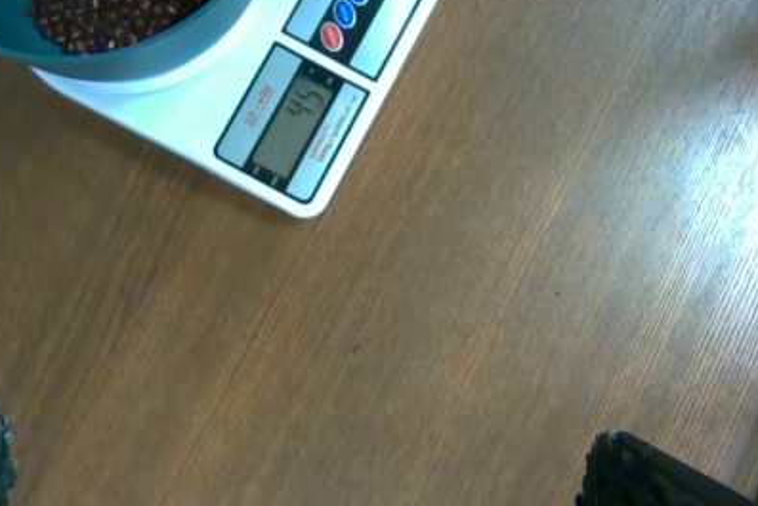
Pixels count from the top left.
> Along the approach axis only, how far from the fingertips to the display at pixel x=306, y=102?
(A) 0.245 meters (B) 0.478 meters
(A) 0.245 meters
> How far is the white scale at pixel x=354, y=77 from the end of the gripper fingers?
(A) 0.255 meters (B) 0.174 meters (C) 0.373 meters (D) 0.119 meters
(A) 0.255 meters
